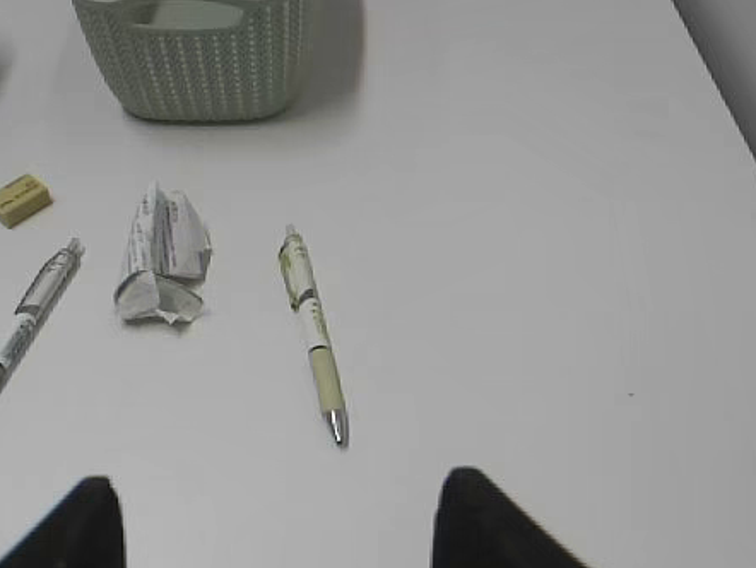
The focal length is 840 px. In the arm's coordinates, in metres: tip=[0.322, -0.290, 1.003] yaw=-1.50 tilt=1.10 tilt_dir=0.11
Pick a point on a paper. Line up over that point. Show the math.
Paper: pixel (159, 257)
Spot straight below the gripper: below the image
Gap right in the image ≈ -0.073 m
Gap up in the image ≈ 0.259 m
Image right, in the arm's axes = (cos(yaw), sin(yaw)) = (cos(-1.50), sin(-1.50)) = (0.071, -0.997)
Image up, in the arm's axes = (-sin(yaw), cos(yaw)) = (0.997, 0.071)
Move = gap right * image right + gap up * image up = -0.073 * (0.071, -0.997) + 0.259 * (0.997, 0.071) = (0.253, 0.091) m
Target = tip + move = (0.322, -0.290) + (0.253, 0.091) = (0.575, -0.199) m
Length of the move = sqrt(0.253^2 + 0.091^2) = 0.269 m
Already lined up (within 0.02 m)? 0.269 >= 0.02, so no
